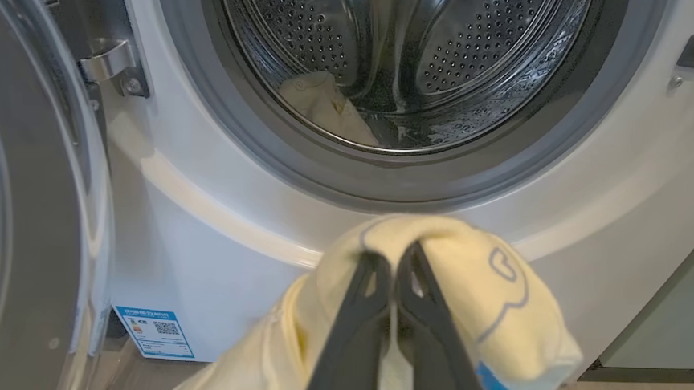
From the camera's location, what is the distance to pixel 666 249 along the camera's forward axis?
1.122ft

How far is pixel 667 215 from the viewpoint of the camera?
315 millimetres

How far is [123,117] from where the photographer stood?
1.090 ft

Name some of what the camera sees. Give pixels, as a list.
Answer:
- steel drum (445,18)

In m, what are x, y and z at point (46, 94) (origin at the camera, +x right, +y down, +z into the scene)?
(-0.101, -0.034, 0.143)

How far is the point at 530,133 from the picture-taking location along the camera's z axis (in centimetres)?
32.2

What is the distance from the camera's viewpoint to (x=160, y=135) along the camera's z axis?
341mm

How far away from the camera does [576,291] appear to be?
1.279 feet

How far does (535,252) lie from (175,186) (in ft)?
1.10

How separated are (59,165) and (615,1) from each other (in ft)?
1.10

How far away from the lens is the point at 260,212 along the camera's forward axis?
38.4cm

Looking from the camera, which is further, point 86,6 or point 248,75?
point 248,75

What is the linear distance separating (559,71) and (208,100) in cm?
29.2

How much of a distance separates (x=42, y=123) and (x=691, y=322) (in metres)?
0.61

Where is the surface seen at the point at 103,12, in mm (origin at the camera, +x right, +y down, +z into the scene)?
(-160, -121, 274)

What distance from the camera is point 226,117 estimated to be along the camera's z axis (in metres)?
0.33

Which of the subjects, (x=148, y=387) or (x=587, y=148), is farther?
(x=148, y=387)
